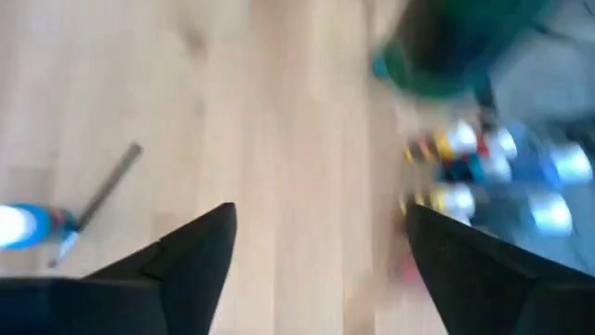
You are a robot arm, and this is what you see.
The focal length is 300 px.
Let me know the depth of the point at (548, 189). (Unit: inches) 13.0 in
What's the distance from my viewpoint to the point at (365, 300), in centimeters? 40.0 cm
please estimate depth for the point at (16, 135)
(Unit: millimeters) 294 mm
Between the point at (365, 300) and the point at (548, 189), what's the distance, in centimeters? 25.1 cm
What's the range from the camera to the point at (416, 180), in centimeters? 45.7 cm
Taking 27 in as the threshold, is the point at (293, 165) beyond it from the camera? no
